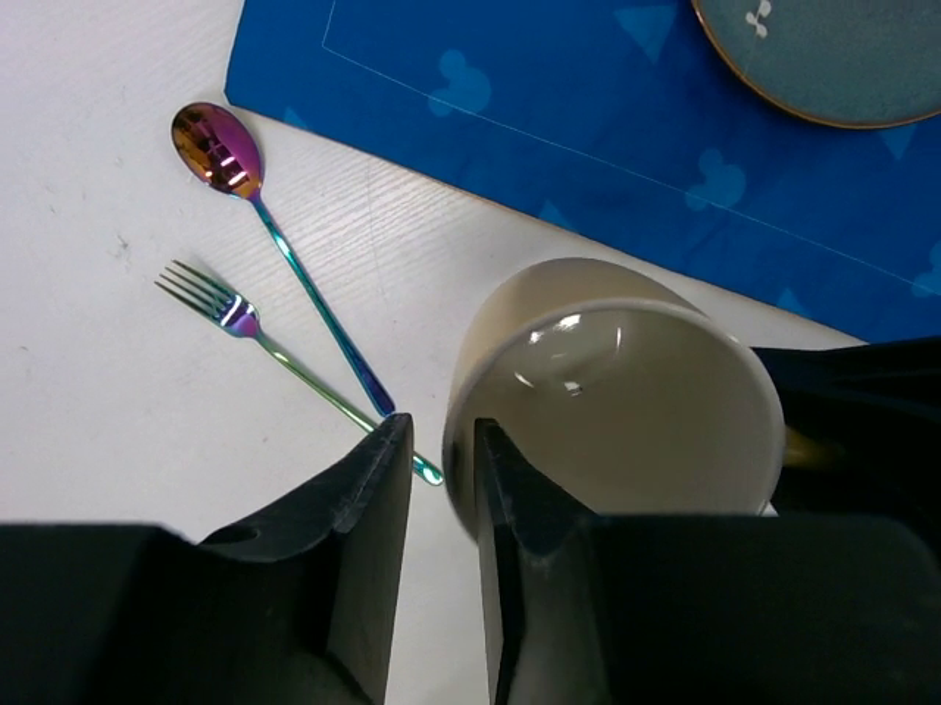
**With the camera's rightward direction counted as positive, is the sideways correction the gripper needs to line up with the fork @ (221, 304) positive or negative?
A. positive
B. negative**
B. negative

**Is the mug @ (622, 392)'s center x pixel coordinate greater than the fork @ (221, 304)'s?
A. yes
B. no**
A. yes

**For a time-of-flight sensor at the lens, would the mug @ (622, 392) or the fork @ (221, 304) return its echo earlier? Choose the fork @ (221, 304) or the mug @ (622, 392).
A. the mug
B. the fork**
A. the mug

**Would you need to subtract from the matching spoon @ (216, 147)'s x-coordinate to reach the centre's x?
A. no
B. yes**
A. no

**If this image were mirrored left-to-right, would the mug @ (622, 392) then be to the left or right of the matching spoon @ (216, 147)?
A. left
B. right**
A. left

